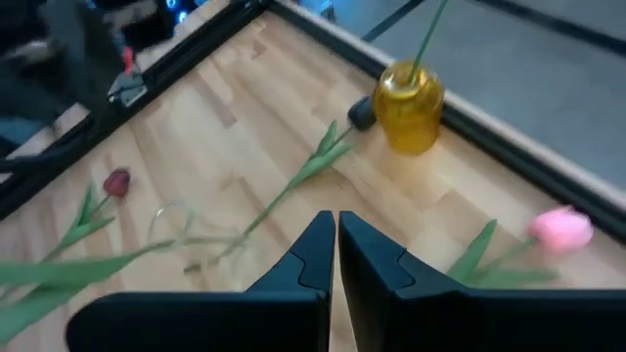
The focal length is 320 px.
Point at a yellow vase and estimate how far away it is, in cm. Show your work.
Position in the image: (409, 108)
Opposite edges: (379, 122), (443, 91)
Size in the image = √((443 − 379)² + (122 − 91)²) = 71 px
Physical size ≈ 6.9 cm
Distance from the camera = focal length × physical size / size in the image = 320 × 6.9 / 71 = 31.1 cm
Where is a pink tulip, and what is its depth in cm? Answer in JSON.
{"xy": [561, 230], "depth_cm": 26.8}
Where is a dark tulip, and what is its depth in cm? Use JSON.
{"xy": [362, 111], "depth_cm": 39.1}
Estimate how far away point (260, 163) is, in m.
0.448
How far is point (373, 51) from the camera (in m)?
0.463
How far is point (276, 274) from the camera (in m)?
0.064
